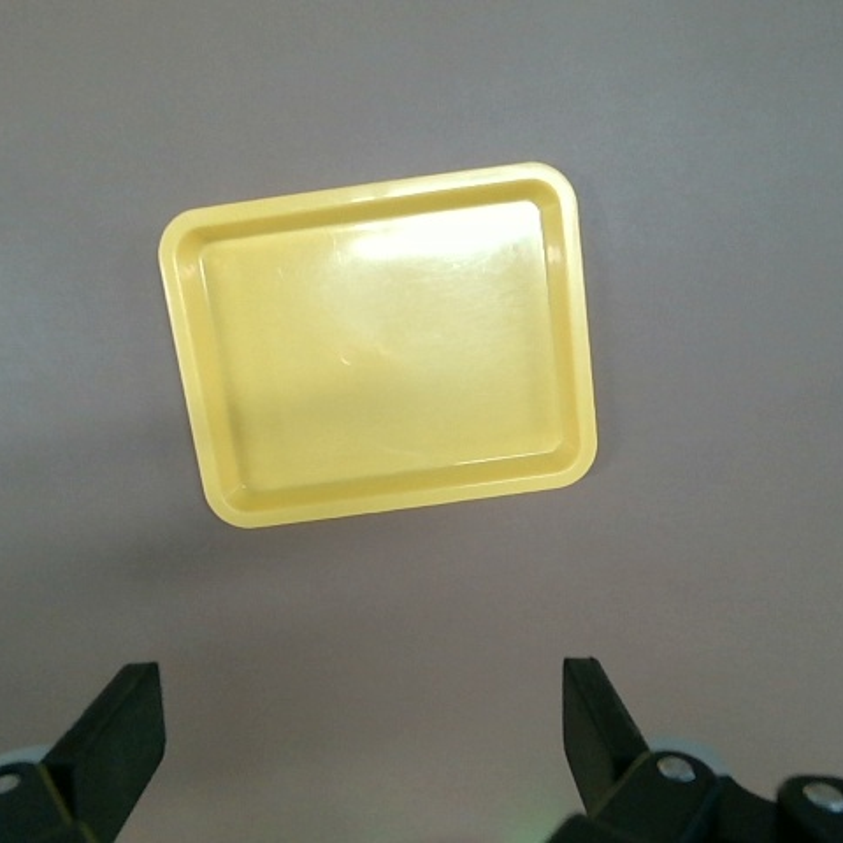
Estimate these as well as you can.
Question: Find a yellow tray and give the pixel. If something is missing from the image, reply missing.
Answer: x=389, y=369

